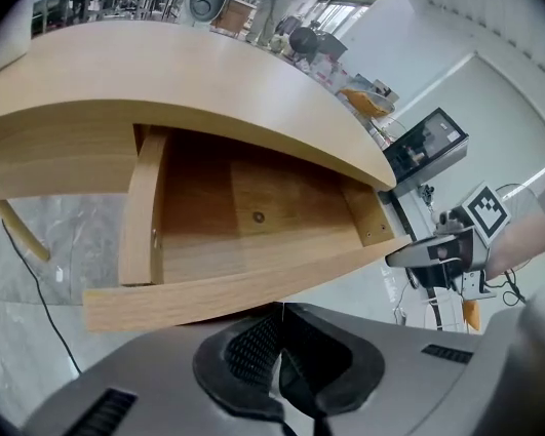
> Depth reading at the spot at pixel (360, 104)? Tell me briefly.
4.2 feet or so.
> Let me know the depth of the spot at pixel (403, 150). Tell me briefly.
3.6 feet or so.
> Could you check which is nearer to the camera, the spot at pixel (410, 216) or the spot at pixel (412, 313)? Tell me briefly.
The spot at pixel (412, 313) is in front.
